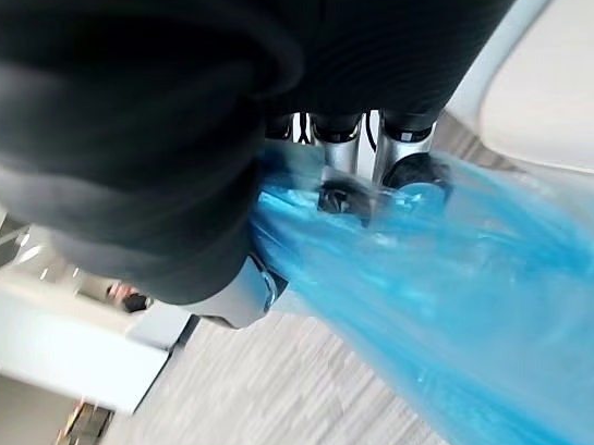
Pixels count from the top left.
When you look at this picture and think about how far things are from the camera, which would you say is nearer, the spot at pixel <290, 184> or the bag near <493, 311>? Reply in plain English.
Closer: the spot at pixel <290, 184>
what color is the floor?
Light grey
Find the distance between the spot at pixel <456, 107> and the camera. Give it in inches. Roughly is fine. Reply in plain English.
Close to 27 inches.
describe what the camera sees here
A robot hand with black and silver fingers is holding thin, see-through blue plastic above a floor, with blurry white furniture in the background.
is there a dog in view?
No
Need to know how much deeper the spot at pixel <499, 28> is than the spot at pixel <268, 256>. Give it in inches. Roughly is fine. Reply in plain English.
20 inches behind.
